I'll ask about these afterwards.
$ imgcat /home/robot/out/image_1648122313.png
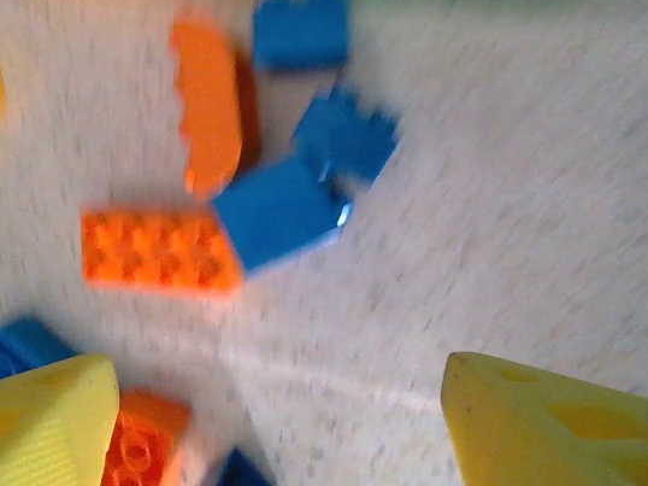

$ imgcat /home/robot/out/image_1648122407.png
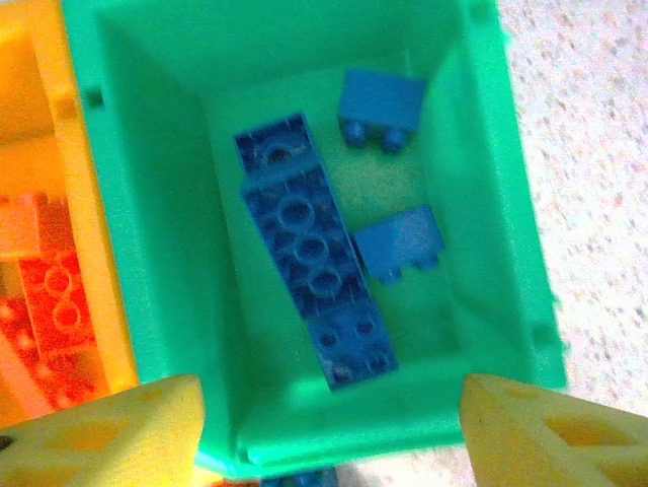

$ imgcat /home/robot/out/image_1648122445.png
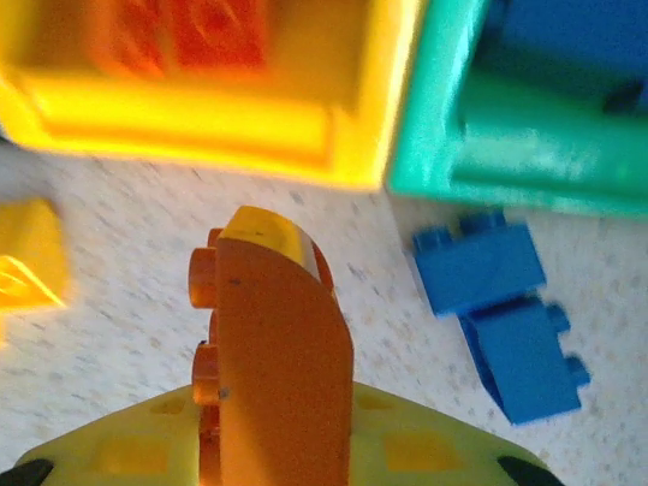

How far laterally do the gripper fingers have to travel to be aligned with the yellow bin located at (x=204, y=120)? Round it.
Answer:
That's 2cm to the left.
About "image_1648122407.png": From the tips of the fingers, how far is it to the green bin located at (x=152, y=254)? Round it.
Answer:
Around 7cm, I'd say.
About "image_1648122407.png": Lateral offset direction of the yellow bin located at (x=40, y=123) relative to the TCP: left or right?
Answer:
The answer is left.
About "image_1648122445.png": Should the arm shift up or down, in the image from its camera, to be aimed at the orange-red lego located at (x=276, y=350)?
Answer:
In the picture, up.
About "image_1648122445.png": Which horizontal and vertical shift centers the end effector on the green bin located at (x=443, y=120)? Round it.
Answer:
Needs 4cm to the right and 5cm up to point at the green bin located at (x=443, y=120).
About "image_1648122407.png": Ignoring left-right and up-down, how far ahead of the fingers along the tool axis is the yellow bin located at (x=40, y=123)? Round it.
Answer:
Something like 11cm.
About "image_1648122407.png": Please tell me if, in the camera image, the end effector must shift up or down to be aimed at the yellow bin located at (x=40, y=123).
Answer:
Shift up, then it points at the yellow bin located at (x=40, y=123).
